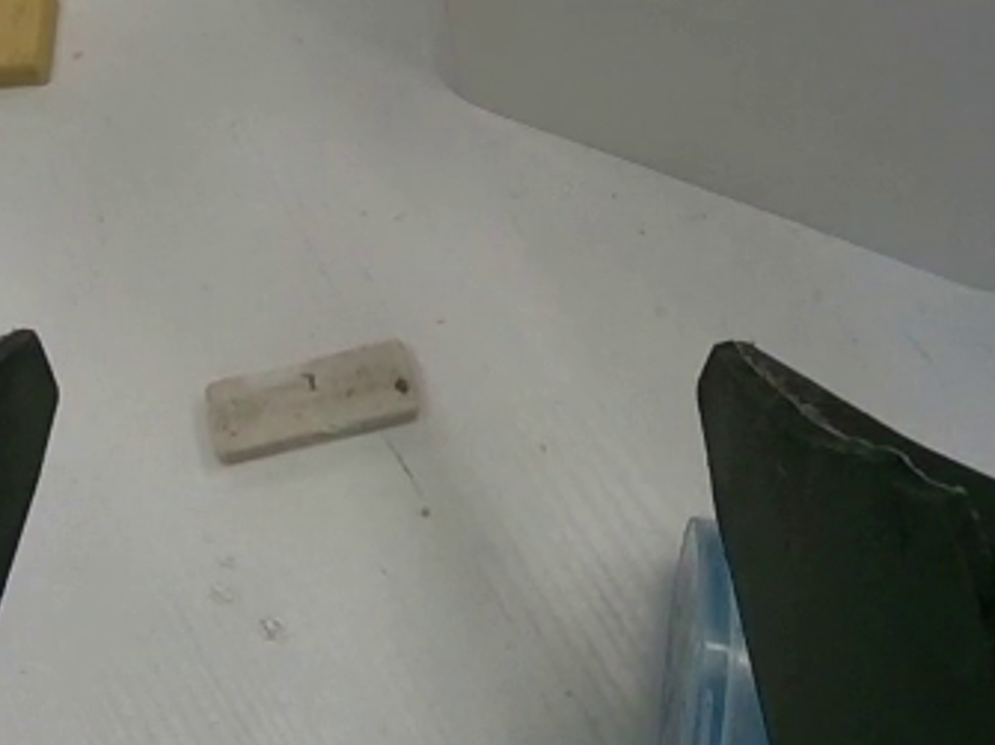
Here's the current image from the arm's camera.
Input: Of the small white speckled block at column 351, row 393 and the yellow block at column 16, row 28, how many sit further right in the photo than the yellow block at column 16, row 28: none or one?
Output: one
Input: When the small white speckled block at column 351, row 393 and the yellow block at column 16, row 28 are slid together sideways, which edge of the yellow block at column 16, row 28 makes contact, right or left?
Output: right
